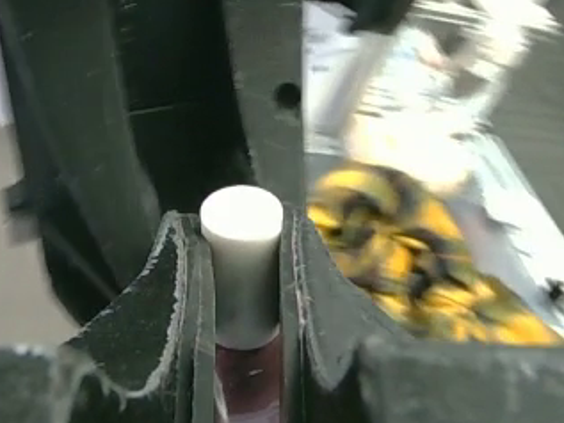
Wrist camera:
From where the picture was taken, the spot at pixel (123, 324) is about 86 millimeters away.
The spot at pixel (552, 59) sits 3697 millimeters from the camera.
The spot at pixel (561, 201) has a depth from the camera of 2716 millimeters.
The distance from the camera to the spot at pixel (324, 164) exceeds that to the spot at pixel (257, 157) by 755 millimeters.
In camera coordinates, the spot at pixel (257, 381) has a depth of 140 millimeters.
